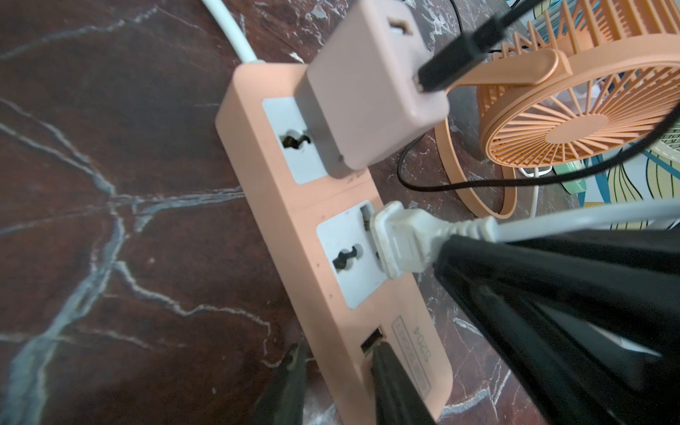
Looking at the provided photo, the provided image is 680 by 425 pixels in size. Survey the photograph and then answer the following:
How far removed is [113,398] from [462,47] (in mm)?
137

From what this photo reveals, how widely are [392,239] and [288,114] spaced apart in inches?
2.43

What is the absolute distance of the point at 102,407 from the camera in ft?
0.24

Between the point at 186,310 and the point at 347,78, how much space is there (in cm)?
9.5

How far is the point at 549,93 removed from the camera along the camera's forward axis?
0.548ft

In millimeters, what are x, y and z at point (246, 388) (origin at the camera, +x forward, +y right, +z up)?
(96, -37, -64)

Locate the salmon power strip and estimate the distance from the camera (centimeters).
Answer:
[287, 206], 9.0 centimeters

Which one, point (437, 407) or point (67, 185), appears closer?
point (67, 185)

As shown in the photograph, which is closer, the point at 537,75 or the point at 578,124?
the point at 537,75

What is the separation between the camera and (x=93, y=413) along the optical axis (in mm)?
72

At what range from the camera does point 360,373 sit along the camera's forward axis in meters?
0.09

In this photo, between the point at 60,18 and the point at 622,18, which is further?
the point at 622,18

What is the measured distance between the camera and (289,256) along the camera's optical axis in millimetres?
99

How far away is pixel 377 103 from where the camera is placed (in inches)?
2.99

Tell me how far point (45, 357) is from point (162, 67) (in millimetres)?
103

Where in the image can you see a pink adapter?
(371, 103)

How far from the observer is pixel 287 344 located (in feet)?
0.36

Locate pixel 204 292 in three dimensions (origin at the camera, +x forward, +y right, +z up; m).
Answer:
(0.095, -0.052, -0.029)

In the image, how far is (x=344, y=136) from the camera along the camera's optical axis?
8.9cm
